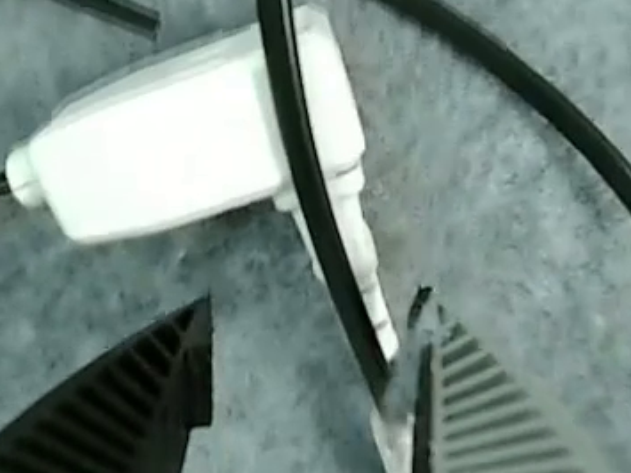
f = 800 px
In the real scene, the surface at <159, 168> and the white outlet socket at <182, 137> are separated by 0.5 cm, point to point.
From the look of it, the white outlet socket at <182, 137> is 10.4 cm from the camera.
Between the surface at <164, 274> and the surface at <343, 288>, the more distant from the lens is the surface at <164, 274>.
